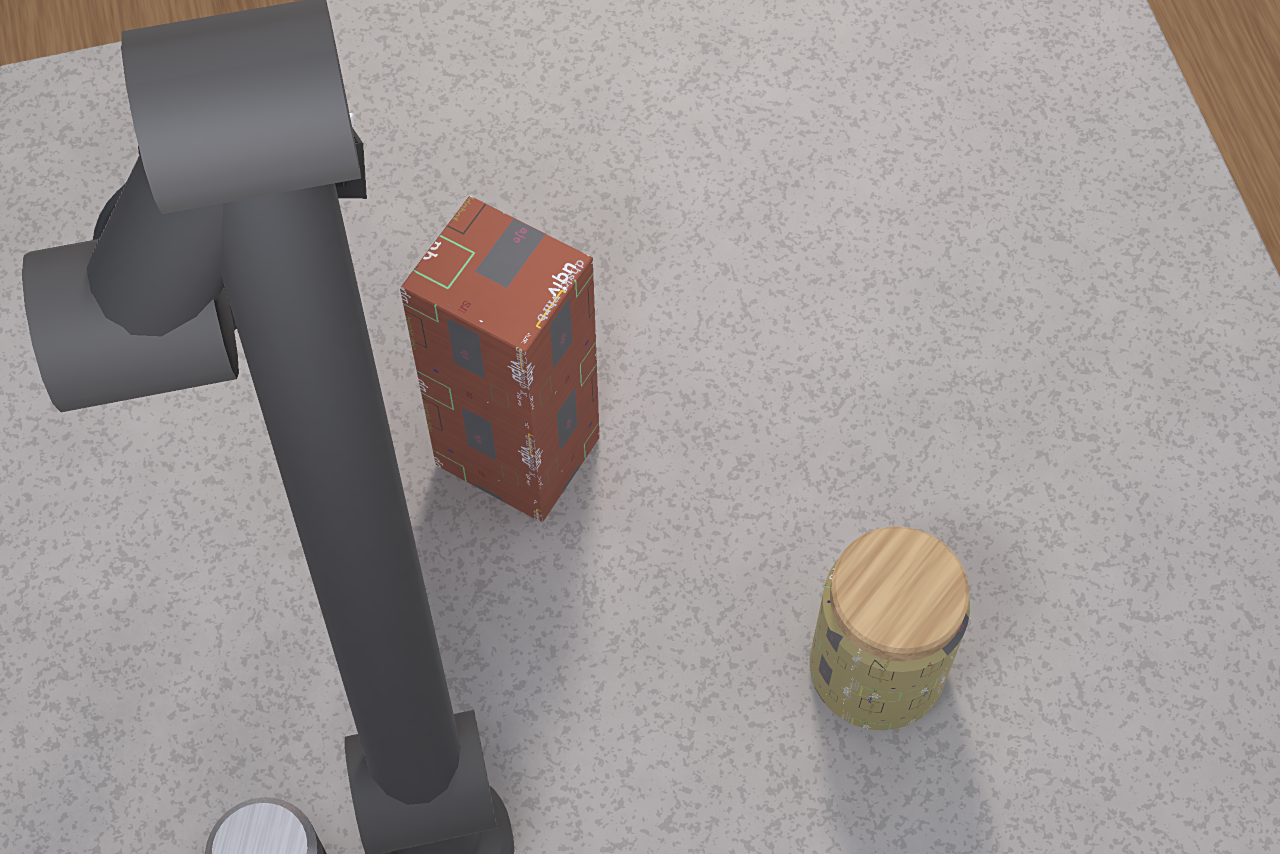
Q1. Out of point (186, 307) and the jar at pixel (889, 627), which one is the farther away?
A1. the jar at pixel (889, 627)

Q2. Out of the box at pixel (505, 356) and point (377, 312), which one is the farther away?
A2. point (377, 312)

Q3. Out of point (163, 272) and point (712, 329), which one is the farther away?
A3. point (712, 329)

